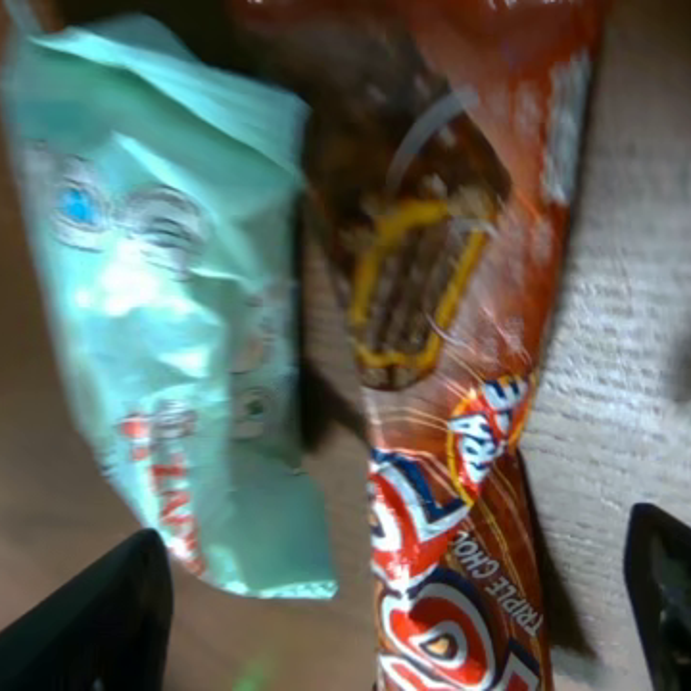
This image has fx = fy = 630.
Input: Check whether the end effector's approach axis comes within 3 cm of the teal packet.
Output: no
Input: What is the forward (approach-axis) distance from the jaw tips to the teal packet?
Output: 1.3 cm
